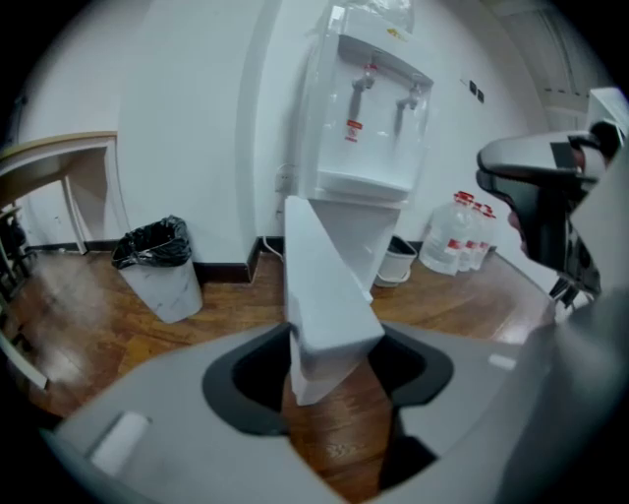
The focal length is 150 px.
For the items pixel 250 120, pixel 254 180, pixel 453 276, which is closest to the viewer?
pixel 250 120

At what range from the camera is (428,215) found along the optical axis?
83.1 centimetres

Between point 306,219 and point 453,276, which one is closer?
point 306,219

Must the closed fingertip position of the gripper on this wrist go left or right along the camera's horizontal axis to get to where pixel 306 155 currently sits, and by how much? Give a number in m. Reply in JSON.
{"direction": "left", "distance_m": 0.027}

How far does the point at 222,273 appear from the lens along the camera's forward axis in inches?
19.61

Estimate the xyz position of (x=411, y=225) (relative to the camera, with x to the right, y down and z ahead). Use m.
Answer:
(0.605, -0.146, 0.851)

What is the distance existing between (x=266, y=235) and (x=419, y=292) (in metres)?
0.80

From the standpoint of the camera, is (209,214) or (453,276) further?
(453,276)

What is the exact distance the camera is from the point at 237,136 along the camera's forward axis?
1.080 feet

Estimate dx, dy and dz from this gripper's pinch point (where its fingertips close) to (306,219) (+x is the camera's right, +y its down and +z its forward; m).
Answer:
(-0.022, -0.090, 0.070)

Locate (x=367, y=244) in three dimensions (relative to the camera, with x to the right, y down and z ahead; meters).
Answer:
(0.139, -0.011, 0.400)

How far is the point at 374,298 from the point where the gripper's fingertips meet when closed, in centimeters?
52.1

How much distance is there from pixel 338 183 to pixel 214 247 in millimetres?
467

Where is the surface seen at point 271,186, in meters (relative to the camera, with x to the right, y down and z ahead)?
(-0.205, -0.280, 0.621)

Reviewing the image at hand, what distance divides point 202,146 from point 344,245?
19.24 inches

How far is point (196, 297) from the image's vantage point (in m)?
0.38

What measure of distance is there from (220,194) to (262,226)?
32.9cm

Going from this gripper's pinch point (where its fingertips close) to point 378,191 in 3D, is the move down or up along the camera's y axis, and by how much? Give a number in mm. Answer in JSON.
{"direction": "up", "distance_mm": 170}

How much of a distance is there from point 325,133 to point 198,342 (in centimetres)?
60.4

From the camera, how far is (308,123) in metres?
0.21

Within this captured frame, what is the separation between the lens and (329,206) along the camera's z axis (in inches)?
11.45

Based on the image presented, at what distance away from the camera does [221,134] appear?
30.4cm

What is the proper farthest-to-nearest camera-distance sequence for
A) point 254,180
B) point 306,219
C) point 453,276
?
point 453,276 > point 254,180 > point 306,219

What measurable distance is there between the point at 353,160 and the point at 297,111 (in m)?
0.45

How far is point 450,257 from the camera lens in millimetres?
714

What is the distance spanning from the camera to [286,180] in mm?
619

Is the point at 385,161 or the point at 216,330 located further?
the point at 216,330
